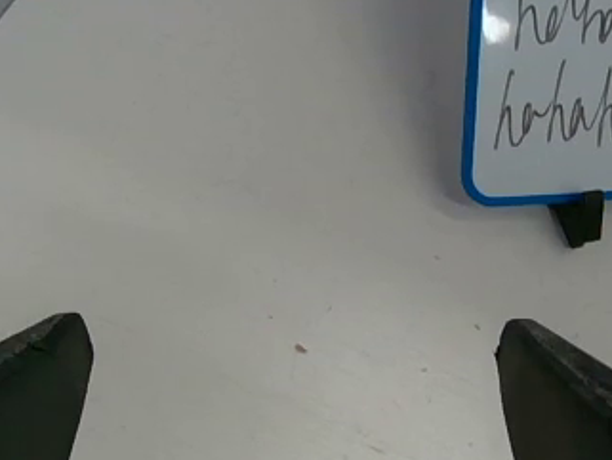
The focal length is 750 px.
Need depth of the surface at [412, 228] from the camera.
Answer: 0.455 m
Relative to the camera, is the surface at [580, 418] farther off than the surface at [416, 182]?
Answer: no
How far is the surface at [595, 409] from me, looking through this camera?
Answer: 0.097 m
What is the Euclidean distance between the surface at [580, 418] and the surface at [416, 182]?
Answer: 0.371 m
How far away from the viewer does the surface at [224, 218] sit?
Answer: 0.438 m
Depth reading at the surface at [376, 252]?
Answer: 0.445 m
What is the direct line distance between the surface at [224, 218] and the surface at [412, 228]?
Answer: 0.114 m
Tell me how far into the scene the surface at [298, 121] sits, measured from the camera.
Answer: 0.472 m
